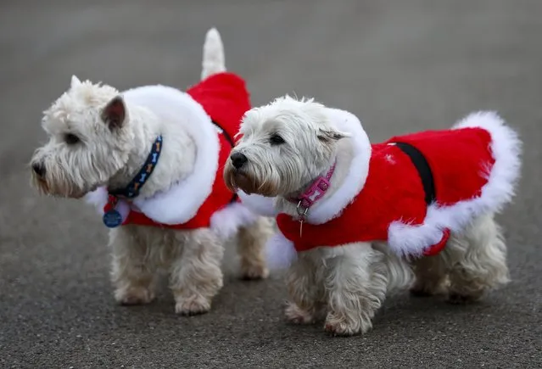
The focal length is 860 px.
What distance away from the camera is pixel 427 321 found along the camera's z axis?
206 inches

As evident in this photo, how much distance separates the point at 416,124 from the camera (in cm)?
1046

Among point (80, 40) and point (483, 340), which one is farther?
point (80, 40)

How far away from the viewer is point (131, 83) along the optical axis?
43.2 feet

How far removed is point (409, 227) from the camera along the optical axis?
16.4 feet

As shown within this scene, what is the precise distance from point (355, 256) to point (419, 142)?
914mm

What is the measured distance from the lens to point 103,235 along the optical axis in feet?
24.5

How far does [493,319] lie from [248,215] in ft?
5.87

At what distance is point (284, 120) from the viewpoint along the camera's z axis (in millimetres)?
4785

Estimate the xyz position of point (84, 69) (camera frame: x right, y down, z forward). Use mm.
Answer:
(-3135, -1924, 14461)

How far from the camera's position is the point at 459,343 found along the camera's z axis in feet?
15.9

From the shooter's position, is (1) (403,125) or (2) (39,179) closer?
(2) (39,179)

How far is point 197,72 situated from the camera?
1391 cm

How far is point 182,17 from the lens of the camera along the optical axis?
19.6 metres

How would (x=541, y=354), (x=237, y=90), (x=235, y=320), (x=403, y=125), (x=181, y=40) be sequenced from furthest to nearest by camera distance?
(x=181, y=40) > (x=403, y=125) > (x=237, y=90) > (x=235, y=320) > (x=541, y=354)

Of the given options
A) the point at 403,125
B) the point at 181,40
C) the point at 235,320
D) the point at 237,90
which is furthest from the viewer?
the point at 181,40

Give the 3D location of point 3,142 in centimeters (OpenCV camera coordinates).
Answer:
(-331, -51, 1065)

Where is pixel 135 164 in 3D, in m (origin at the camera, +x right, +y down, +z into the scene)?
(-0.86, -0.13, 5.47)

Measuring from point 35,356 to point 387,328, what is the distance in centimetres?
207

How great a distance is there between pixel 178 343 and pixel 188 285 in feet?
2.09

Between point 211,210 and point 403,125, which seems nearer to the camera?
point 211,210

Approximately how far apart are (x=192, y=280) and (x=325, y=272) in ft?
3.31

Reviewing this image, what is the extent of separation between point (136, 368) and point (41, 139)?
21.1 ft
